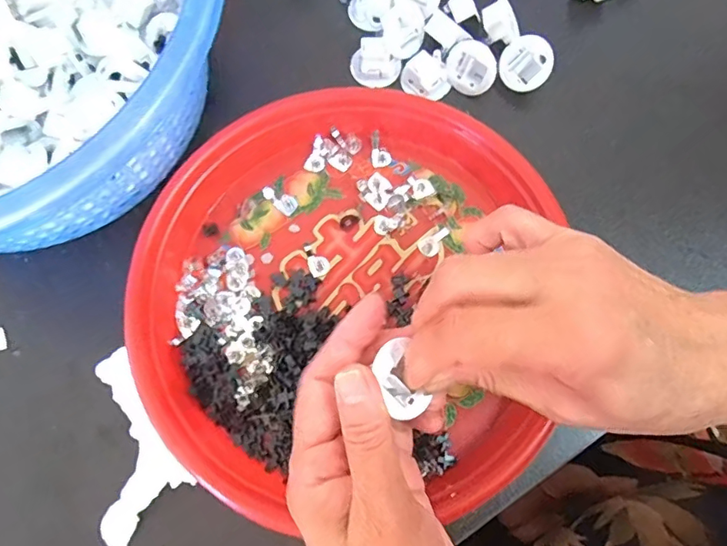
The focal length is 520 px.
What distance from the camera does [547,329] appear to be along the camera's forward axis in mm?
171

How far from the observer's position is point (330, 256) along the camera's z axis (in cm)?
30.7

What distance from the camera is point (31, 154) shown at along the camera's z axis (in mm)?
293

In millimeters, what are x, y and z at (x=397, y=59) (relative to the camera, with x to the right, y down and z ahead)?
(22, -141, 340)

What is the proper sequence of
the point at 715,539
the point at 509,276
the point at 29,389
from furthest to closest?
1. the point at 29,389
2. the point at 715,539
3. the point at 509,276

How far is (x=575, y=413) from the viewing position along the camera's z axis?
0.629 feet

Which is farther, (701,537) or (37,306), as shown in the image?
(37,306)

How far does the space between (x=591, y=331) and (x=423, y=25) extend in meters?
0.255

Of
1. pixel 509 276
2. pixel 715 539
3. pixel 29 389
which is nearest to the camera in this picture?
pixel 509 276

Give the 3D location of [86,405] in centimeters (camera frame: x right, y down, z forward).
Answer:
(-15.5, 7.4, 29.5)

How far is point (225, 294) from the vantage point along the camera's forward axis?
301 mm

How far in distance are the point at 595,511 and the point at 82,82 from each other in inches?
15.24

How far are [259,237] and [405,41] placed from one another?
16.2 cm

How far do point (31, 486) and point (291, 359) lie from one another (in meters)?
0.160

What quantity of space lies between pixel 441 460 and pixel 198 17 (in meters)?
0.250

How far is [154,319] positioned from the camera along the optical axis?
0.945 ft

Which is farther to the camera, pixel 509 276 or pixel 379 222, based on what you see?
pixel 379 222

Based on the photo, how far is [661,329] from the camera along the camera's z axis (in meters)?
0.175

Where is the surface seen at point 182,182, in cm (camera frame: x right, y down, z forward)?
(-10.6, -5.3, 30.6)

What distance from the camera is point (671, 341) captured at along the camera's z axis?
17.6cm

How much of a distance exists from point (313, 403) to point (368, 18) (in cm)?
26.6

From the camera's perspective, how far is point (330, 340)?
0.726 feet
